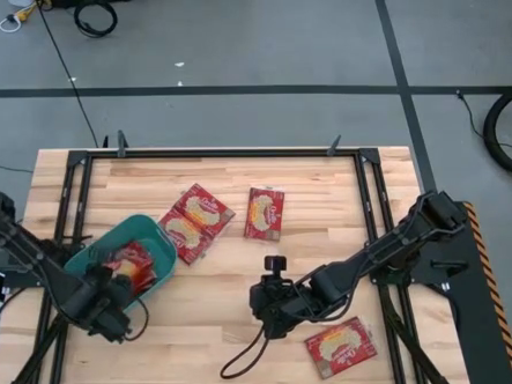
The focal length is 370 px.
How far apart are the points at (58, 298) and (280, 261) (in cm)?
45.6
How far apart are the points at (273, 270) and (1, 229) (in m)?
0.532
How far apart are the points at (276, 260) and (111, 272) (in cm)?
37.1
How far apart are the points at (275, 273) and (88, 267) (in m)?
0.414
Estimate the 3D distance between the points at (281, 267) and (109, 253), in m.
0.379
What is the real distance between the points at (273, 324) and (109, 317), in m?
0.307
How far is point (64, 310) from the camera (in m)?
0.612
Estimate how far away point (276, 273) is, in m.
0.826
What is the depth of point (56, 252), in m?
0.889
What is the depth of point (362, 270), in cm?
66.0
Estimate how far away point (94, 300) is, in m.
0.637
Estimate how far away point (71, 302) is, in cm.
61.8
